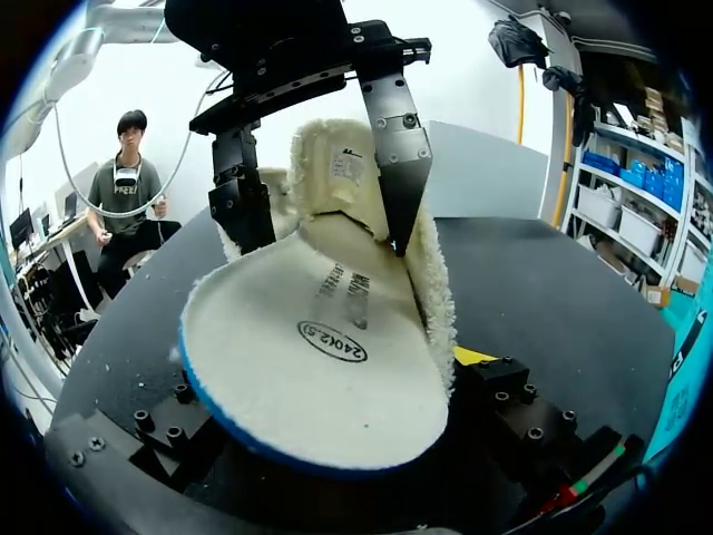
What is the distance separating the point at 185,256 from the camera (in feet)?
0.695

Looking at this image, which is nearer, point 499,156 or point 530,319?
point 530,319

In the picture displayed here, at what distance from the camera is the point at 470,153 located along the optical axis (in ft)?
0.932

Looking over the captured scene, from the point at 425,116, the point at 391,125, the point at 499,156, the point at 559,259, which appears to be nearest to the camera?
the point at 391,125

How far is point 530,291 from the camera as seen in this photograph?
0.560 ft

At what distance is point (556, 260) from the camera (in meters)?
0.227

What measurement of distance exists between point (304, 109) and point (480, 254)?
1401 millimetres

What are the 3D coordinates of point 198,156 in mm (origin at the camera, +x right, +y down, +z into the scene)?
(-1052, -716, 1173)

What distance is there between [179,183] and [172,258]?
5.096 feet

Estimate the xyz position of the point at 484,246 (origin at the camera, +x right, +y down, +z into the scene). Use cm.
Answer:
(14.9, -2.1, 24.9)

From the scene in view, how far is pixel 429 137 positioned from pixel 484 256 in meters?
0.168

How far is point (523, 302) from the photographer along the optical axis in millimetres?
158

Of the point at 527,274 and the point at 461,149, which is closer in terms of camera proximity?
the point at 527,274

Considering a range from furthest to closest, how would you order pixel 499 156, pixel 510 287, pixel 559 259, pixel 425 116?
1. pixel 425 116
2. pixel 499 156
3. pixel 559 259
4. pixel 510 287

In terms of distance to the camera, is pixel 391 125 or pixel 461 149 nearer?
pixel 391 125

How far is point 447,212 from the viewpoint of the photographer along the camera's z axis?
0.329 meters

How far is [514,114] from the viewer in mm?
1226

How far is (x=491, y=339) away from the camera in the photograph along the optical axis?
0.127 m

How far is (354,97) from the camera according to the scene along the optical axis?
3.861ft

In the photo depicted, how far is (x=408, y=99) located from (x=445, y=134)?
224 millimetres

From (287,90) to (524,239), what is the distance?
340 mm

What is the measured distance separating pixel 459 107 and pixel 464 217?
4.782ft

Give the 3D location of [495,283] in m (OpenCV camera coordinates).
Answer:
(0.121, 0.017, 0.182)
